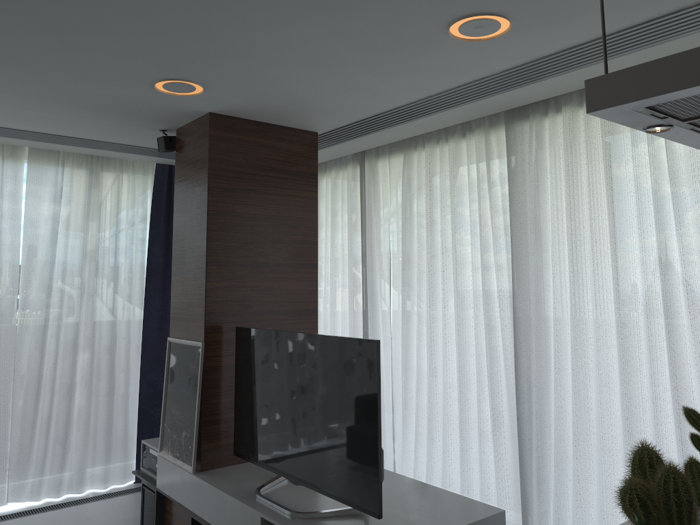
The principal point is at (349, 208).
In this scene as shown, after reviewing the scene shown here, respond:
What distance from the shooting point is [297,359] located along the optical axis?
294cm

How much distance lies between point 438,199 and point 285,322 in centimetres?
134

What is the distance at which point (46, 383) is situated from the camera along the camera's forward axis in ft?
14.5

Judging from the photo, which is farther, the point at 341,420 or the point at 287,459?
the point at 287,459

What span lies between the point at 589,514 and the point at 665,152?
1.89 metres

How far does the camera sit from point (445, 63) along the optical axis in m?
2.85

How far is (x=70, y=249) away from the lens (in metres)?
4.65

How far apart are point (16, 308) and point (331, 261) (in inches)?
92.6

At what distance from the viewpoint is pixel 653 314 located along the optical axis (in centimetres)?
293

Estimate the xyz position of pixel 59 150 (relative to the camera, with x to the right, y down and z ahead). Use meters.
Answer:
(-2.19, -0.44, 4.55)

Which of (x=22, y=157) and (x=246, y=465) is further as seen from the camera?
(x=22, y=157)

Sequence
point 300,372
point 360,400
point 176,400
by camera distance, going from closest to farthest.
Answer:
point 360,400 < point 300,372 < point 176,400

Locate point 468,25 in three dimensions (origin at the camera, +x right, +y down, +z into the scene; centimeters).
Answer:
(48, -73, 242)

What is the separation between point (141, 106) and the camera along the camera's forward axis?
348 cm

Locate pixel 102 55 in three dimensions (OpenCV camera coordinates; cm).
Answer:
(-112, -69, 272)

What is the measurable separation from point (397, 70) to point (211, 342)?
6.03ft

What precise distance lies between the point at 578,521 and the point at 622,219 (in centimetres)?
158

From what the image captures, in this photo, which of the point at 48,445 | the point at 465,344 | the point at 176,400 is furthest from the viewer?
the point at 48,445

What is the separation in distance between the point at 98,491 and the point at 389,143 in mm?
3423

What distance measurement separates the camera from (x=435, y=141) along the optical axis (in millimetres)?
4225

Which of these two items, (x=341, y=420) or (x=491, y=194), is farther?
(x=491, y=194)

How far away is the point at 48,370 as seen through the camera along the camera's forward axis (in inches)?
175

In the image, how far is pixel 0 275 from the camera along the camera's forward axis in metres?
4.28
